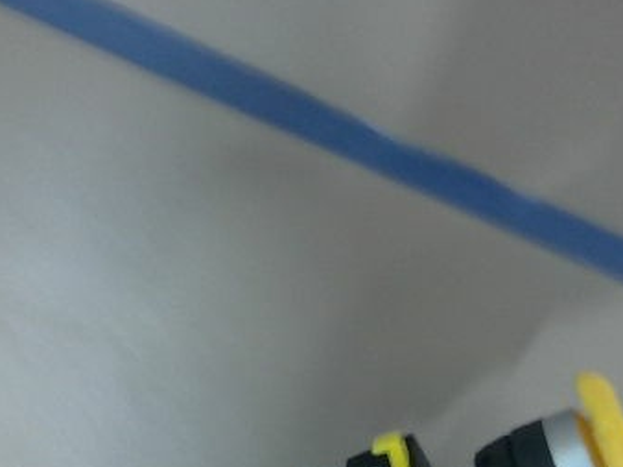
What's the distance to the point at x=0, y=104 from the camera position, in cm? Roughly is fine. 21cm
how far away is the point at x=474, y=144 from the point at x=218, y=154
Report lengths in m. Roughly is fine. 0.06m
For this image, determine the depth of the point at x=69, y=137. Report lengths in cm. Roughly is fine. 21cm
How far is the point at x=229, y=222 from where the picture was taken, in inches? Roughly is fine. 8in
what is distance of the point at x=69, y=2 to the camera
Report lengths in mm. 198mm
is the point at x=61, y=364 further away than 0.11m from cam Yep
